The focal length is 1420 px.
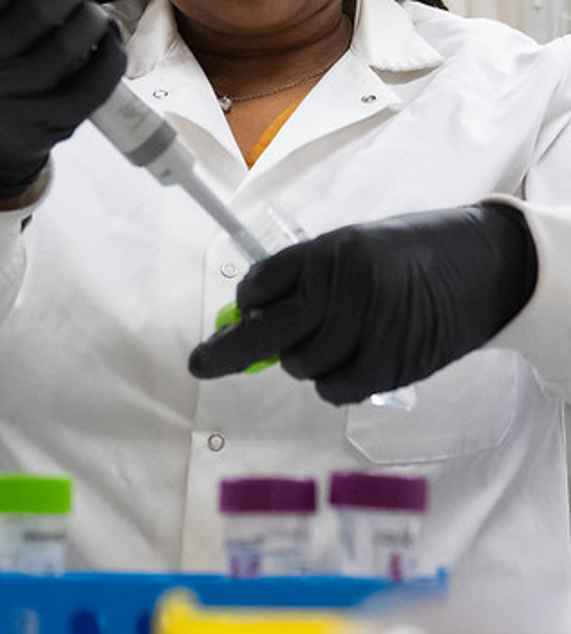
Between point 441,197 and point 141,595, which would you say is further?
point 441,197

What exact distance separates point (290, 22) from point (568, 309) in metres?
0.50

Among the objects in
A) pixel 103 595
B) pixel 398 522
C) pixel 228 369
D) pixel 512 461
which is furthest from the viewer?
pixel 512 461

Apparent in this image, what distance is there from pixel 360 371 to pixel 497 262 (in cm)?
10

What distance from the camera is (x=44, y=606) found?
0.55 meters

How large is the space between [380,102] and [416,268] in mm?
420

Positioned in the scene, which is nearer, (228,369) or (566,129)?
(228,369)

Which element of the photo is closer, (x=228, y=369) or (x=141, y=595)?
(x=141, y=595)

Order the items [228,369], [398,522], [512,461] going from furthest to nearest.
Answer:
[512,461] → [228,369] → [398,522]

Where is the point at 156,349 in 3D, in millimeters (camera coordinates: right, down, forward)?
(-95, 24, 1048)

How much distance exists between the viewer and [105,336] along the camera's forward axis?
3.46 feet

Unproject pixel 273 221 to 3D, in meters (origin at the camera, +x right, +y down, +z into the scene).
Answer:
(-0.01, -0.07, 0.99)

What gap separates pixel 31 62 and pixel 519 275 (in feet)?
0.99

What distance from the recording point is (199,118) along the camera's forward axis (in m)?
1.15

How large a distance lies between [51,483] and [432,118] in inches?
24.2

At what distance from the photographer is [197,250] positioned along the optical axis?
109 cm

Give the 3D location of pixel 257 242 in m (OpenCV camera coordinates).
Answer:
(-0.02, -0.05, 0.92)

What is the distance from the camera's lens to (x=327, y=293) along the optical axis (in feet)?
2.57

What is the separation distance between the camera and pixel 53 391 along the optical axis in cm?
104

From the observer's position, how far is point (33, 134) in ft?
2.70

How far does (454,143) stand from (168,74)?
0.82ft

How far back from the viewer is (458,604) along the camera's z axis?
34 centimetres

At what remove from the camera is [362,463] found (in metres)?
1.00
